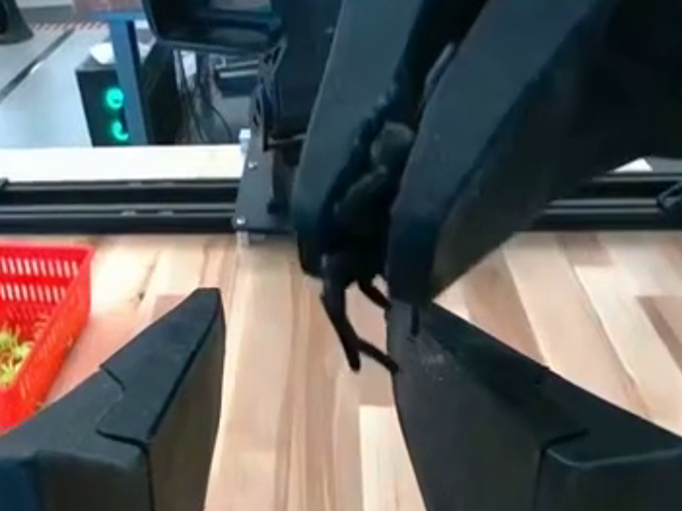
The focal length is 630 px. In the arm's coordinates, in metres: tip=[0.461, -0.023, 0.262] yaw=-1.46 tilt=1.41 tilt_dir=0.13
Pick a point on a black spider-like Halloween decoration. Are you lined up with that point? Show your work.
Black spider-like Halloween decoration: at (352, 257)
Where the gripper would land if lowered vertically: below the picture
Error right in the picture ≈ 0.002 m
Error up in the picture ≈ -0.032 m (measured in the arm's xy plane; from this camera angle, the point appears above the landing spot)
Picture right, in the arm's axes = (cos(yaw), sin(yaw)) = (cos(-1.46), sin(-1.46)) = (0.111, -0.994)
Picture up, in the arm's axes = (-sin(yaw), cos(yaw)) = (0.994, 0.111)
Move = error right * picture right + error up * picture up = 0.002 * (0.111, -0.994) + (-0.032) * (0.994, 0.111) = (-0.032, -0.006) m
New position = tip + move = (0.461, -0.023) + (-0.032, -0.006) = (0.429, -0.029) m
Distance to move = sqrt((-0.032)^2 + (-0.006)^2) = 0.033 m
Lined up (within 0.02 m)? 0.033 >= 0.02, so no
